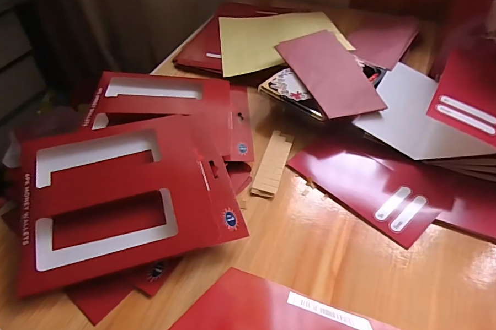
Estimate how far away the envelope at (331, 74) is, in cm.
49.6
